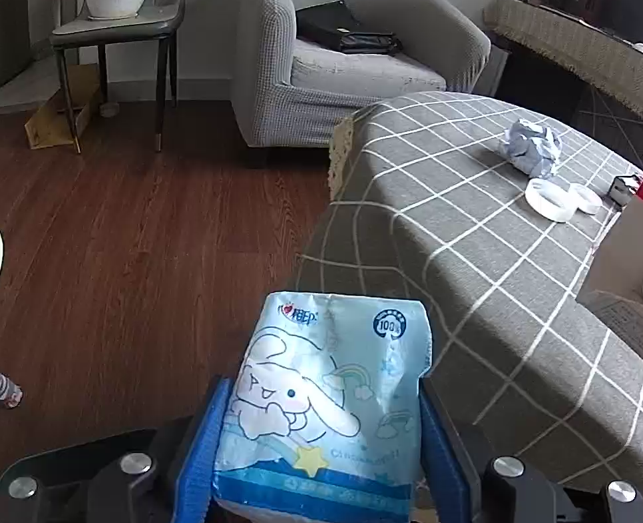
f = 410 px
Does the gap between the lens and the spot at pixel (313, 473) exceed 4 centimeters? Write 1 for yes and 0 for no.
1
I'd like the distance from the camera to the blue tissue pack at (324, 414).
10.6 centimeters
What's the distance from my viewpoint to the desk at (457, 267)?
19.0 centimeters
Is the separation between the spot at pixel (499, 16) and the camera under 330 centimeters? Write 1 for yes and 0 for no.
1
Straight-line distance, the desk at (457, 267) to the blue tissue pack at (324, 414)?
11.3 centimeters
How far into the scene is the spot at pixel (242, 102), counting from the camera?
111.5 centimeters
